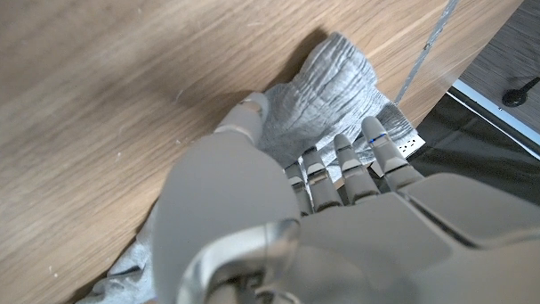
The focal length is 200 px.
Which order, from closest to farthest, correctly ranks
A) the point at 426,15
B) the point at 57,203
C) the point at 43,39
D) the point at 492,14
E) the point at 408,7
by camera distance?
the point at 43,39 < the point at 57,203 < the point at 408,7 < the point at 426,15 < the point at 492,14

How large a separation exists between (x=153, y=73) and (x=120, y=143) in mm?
46

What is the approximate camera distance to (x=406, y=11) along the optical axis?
17.4 centimetres

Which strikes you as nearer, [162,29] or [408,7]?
[162,29]

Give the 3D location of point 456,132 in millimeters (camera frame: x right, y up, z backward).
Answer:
(591, 56, -619)

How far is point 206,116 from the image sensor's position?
13.7 cm

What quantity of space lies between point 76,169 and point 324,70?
153 millimetres

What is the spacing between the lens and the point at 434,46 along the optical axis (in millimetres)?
257

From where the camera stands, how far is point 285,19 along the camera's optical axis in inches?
4.66

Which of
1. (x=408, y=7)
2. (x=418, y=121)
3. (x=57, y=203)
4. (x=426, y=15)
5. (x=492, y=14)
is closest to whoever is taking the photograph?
(x=57, y=203)

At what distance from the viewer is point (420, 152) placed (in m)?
0.630

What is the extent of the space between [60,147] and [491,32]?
0.561 m

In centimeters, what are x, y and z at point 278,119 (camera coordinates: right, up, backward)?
(0.6, 1.9, -13.3)

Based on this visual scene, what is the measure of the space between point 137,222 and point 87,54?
0.478 feet

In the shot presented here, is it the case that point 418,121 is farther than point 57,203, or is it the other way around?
point 418,121

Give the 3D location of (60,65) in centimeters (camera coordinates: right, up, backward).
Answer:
(-8.2, 3.1, -8.1)

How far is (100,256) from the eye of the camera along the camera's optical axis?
189 millimetres

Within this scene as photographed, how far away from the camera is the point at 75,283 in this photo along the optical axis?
0.652ft

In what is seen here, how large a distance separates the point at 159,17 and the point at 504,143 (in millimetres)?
883

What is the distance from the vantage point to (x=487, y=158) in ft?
1.875

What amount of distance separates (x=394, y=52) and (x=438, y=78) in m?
0.234

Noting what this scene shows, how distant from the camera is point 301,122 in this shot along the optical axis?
0.133 metres

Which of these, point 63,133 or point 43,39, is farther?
point 63,133
